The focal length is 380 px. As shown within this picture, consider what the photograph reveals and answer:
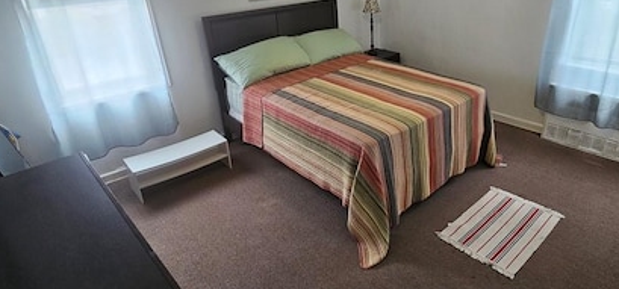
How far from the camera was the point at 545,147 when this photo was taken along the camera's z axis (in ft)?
9.86

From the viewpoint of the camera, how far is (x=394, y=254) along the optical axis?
7.14ft

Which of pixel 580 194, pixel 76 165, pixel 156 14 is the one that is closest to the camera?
pixel 76 165

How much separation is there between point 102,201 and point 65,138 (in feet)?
5.76

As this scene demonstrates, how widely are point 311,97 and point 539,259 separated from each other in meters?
1.71

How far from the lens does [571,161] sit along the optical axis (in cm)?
279

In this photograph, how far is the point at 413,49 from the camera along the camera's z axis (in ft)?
13.3

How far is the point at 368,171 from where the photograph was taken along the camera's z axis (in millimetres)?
2087

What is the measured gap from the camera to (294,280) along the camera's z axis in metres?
2.11

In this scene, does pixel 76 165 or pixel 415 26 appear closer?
pixel 76 165

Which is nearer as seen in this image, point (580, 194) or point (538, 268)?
point (538, 268)

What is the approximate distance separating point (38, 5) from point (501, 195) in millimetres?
3179

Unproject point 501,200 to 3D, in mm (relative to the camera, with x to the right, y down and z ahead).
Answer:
(1298, 374, 2469)

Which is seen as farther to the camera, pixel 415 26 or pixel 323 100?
pixel 415 26

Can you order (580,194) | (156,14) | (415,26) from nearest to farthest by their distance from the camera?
(580,194) < (156,14) < (415,26)

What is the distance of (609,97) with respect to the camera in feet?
8.39

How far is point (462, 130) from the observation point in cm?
252

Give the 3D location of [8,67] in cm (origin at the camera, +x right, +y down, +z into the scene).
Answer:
(-184, -49, 262)

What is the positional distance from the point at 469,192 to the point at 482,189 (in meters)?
0.10

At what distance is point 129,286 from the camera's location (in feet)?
3.42

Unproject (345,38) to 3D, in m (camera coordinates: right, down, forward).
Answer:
(0.37, -1.03, 3.62)

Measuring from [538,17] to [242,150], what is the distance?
2.73 metres

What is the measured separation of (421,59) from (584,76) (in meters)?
1.66
